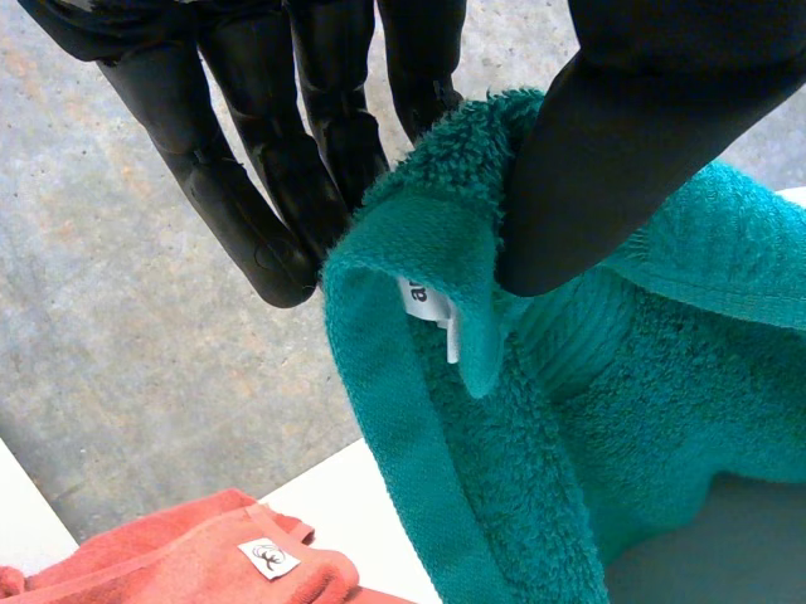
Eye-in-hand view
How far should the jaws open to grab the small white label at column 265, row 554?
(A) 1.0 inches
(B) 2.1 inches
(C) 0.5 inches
(A)
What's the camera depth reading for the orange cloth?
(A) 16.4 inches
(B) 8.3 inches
(A)
